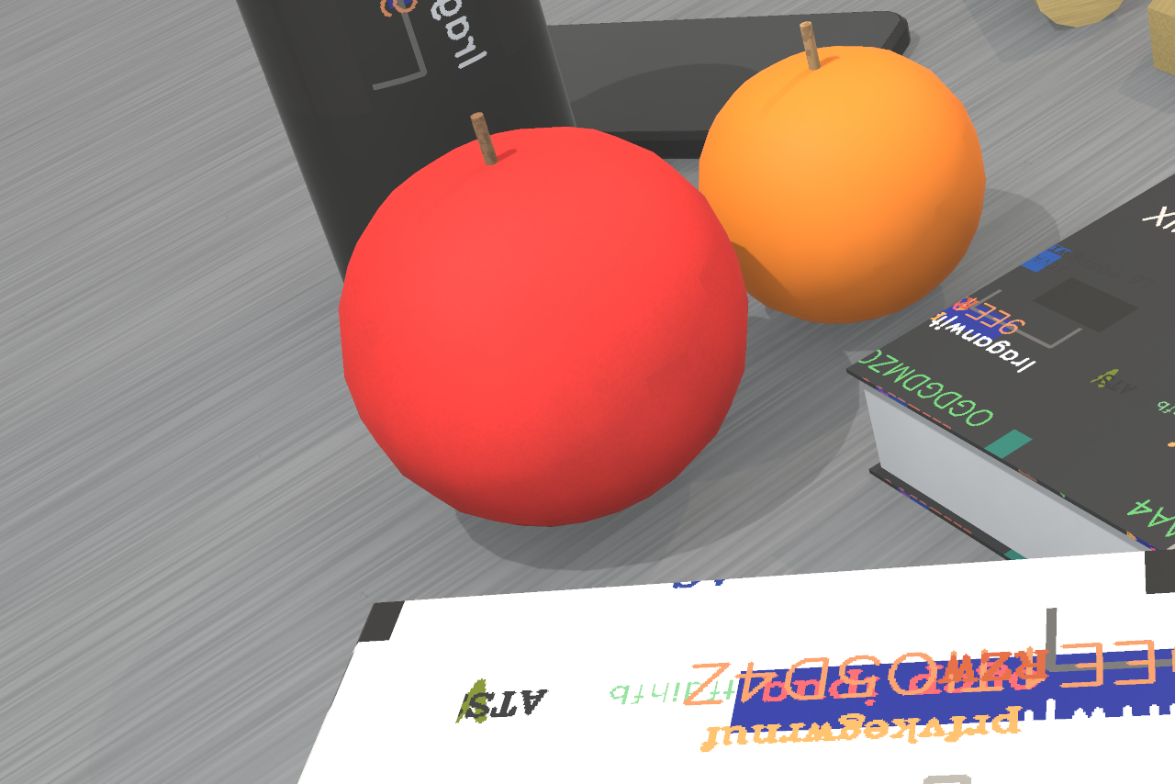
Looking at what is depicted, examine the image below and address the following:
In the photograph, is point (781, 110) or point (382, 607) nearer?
point (382, 607)

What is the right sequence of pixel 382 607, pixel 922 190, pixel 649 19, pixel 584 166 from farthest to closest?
pixel 649 19
pixel 922 190
pixel 584 166
pixel 382 607

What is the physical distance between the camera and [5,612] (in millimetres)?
437

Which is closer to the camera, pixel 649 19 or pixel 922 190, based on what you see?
pixel 922 190

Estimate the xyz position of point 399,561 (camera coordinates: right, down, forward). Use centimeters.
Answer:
(-3.9, 3.5, 41.5)

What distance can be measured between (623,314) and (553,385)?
18mm

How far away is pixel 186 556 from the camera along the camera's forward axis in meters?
0.437

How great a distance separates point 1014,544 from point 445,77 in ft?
0.545

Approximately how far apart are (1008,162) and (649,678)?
0.869 feet

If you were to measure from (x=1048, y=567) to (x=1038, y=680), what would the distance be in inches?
0.81

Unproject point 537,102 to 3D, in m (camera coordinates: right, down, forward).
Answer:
(-0.012, -0.067, 0.462)

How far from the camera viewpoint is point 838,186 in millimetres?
408

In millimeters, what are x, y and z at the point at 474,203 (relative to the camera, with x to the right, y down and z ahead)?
(-21, -35, 374)

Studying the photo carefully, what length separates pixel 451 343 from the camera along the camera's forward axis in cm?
36.6

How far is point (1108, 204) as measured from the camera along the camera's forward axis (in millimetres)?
458

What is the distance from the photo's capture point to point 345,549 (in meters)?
0.424

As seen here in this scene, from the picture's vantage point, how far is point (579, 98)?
559mm

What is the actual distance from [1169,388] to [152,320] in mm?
284

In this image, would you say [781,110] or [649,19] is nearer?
[781,110]

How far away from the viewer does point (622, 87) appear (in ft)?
1.830

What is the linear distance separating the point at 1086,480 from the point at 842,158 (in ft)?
0.323

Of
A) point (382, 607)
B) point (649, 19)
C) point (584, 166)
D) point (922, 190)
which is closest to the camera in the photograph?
point (382, 607)

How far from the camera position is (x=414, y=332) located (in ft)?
1.212
